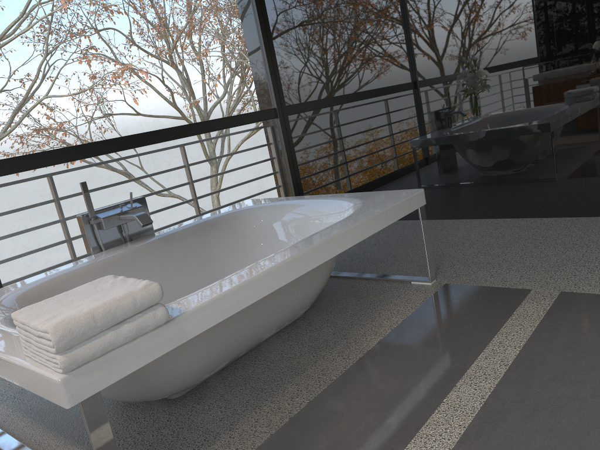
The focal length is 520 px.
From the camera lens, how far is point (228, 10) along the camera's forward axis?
20248mm

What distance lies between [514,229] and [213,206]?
1606 cm

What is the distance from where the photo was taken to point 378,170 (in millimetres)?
4204

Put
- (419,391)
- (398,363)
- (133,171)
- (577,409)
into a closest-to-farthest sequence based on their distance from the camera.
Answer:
1. (577,409)
2. (419,391)
3. (398,363)
4. (133,171)

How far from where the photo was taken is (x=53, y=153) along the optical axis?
3.15 metres

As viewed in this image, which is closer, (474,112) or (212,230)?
(212,230)

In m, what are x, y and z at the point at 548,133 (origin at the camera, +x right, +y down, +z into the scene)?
(1.59, -0.55, 3.32)

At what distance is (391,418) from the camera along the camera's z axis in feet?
5.52

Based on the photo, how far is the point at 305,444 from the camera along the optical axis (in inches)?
64.5

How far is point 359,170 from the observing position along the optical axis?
4.32m

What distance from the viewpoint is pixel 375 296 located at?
2721mm

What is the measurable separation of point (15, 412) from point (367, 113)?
10.1 feet

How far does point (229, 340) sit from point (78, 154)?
1.87 meters

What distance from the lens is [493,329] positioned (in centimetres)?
212

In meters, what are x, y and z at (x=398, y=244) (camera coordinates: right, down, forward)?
(0.68, 0.17, 3.57)

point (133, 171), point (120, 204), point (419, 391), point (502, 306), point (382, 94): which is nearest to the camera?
point (419, 391)

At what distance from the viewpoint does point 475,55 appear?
3468 mm

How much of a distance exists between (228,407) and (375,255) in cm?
174

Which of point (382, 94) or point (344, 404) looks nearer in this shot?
point (344, 404)

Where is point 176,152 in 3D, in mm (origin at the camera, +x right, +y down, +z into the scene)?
(-1301, -711, 5454)

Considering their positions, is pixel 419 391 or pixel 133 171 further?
pixel 133 171

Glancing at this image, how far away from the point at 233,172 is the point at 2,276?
265 centimetres

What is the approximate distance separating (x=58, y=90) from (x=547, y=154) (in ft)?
13.2
